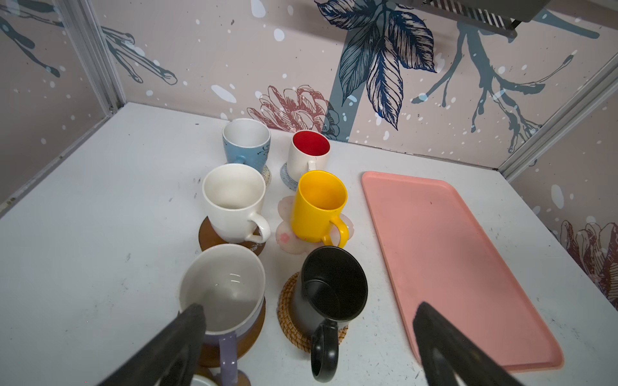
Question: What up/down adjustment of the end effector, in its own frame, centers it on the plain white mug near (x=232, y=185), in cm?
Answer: down by 6.0 centimeters

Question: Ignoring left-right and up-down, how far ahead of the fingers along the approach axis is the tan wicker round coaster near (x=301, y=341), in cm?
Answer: around 11.3 centimeters

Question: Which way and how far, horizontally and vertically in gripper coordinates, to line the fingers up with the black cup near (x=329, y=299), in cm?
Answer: right by 3.5 centimeters, then down by 19.7 centimeters

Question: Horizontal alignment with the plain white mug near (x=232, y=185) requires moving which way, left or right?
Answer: left

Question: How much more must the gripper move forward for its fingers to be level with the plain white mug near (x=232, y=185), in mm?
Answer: around 243 millimeters

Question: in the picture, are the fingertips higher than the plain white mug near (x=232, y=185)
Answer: no

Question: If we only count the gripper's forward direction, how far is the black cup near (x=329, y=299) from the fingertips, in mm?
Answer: around 159 millimeters

